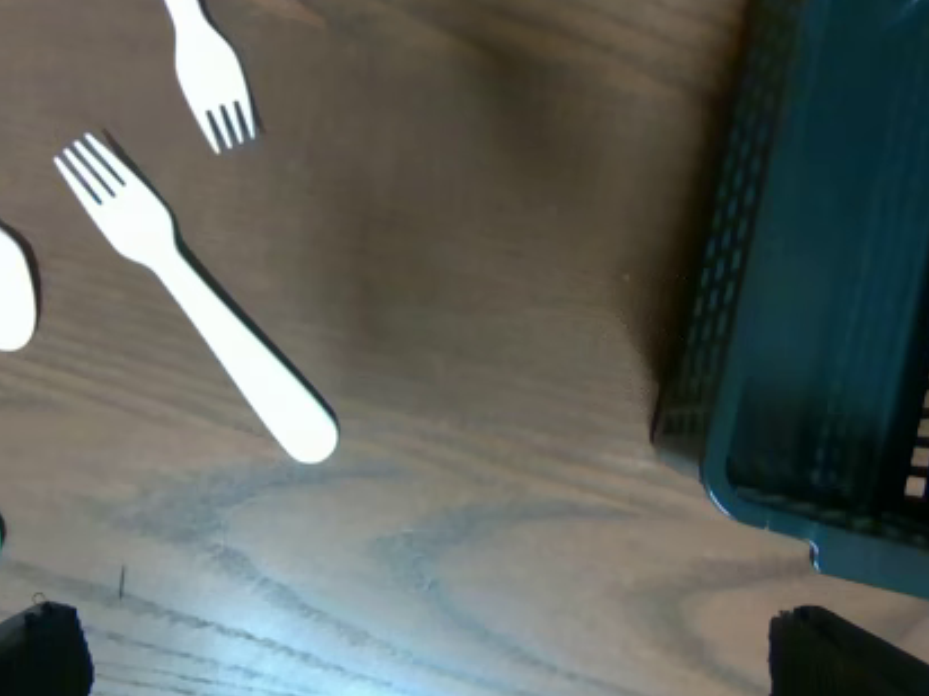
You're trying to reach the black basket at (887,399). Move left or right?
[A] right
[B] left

[A]

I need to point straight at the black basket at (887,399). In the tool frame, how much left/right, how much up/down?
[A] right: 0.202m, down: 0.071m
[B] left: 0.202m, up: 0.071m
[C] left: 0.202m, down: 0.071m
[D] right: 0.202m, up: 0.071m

[A]

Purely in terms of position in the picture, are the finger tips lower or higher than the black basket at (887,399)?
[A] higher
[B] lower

[B]

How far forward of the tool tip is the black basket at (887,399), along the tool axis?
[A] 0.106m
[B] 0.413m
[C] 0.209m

[C]

